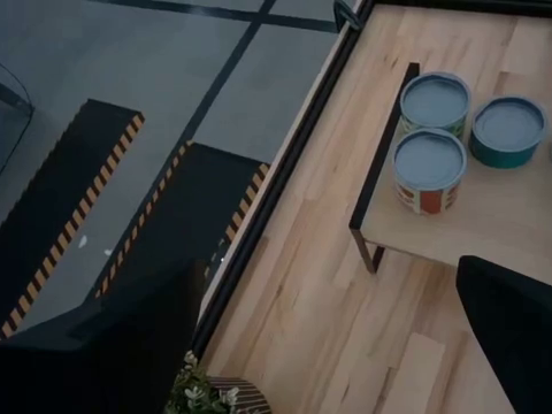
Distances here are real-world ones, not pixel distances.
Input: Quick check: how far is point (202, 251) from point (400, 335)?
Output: 123.2 centimetres
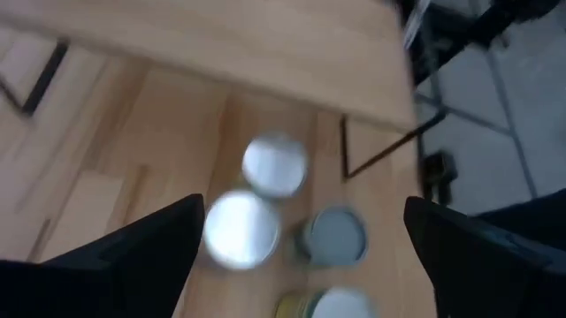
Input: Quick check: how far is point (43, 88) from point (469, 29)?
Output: 86.3 centimetres
